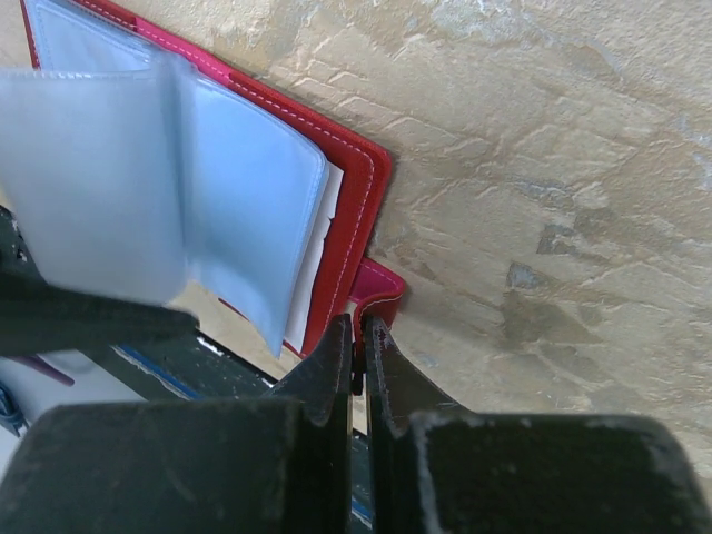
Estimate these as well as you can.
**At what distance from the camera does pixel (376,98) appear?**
around 119 mm

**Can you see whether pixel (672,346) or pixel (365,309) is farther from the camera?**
pixel (365,309)

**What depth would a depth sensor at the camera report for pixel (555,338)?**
around 131 mm

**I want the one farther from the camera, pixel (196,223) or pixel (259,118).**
pixel (196,223)

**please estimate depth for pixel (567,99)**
around 97 mm

